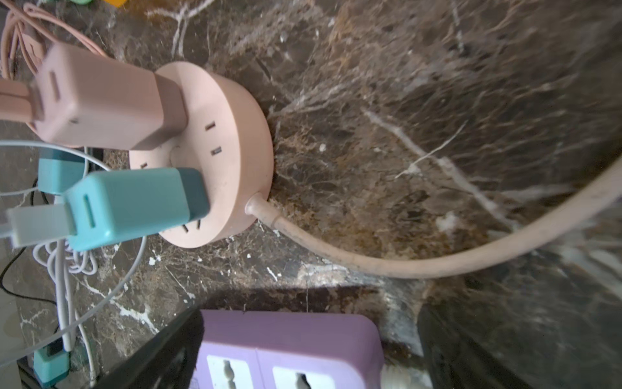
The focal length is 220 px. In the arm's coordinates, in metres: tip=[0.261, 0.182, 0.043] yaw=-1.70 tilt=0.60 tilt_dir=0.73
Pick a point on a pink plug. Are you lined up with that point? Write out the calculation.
Pink plug: at (97, 98)
Going straight down, the gripper lands at: (334, 282)
Error right in the image: about -0.073 m
Error up in the image: about 0.085 m
Image right, in the arm's axes = (cos(yaw), sin(yaw)) = (cos(-1.70), sin(-1.70)) = (-0.129, -0.992)
Image up, in the arm's axes = (-sin(yaw), cos(yaw)) = (0.992, -0.129)
Move = error right * image right + error up * image up = -0.073 * (-0.129, -0.992) + 0.085 * (0.992, -0.129) = (0.094, 0.061) m
Target = tip + move = (0.261, 0.182) + (0.094, 0.061) = (0.355, 0.243) m
Distance to move = sqrt(0.094^2 + 0.061^2) = 0.112 m
Lined up (within 0.02 m)? 0.112 >= 0.02, so no
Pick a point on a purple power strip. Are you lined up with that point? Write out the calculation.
Purple power strip: at (289, 350)
Going straight down, the gripper lands at: (334, 282)
Error right in the image: about -0.014 m
Error up in the image: about -0.024 m
Image right, in the arm's axes = (cos(yaw), sin(yaw)) = (cos(-1.70), sin(-1.70)) = (-0.129, -0.992)
Image up, in the arm's axes = (-sin(yaw), cos(yaw)) = (0.992, -0.129)
Move = error right * image right + error up * image up = -0.014 * (-0.129, -0.992) + (-0.024) * (0.992, -0.129) = (-0.022, 0.017) m
Target = tip + move = (0.261, 0.182) + (-0.022, 0.017) = (0.239, 0.199) m
Distance to move = sqrt((-0.022)^2 + 0.017^2) = 0.028 m
Lined up (within 0.02 m)? 0.028 >= 0.02, so no
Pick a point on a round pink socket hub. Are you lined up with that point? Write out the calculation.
Round pink socket hub: at (236, 161)
Going straight down, the gripper lands at: (334, 282)
Error right in the image: about -0.040 m
Error up in the image: about 0.063 m
Image right, in the arm's axes = (cos(yaw), sin(yaw)) = (cos(-1.70), sin(-1.70)) = (-0.129, -0.992)
Image up, in the arm's axes = (-sin(yaw), cos(yaw)) = (0.992, -0.129)
Move = error right * image right + error up * image up = -0.040 * (-0.129, -0.992) + 0.063 * (0.992, -0.129) = (0.068, 0.032) m
Target = tip + move = (0.261, 0.182) + (0.068, 0.032) = (0.329, 0.214) m
Distance to move = sqrt(0.068^2 + 0.032^2) = 0.075 m
Lined up (within 0.02 m)? 0.075 >= 0.02, so no
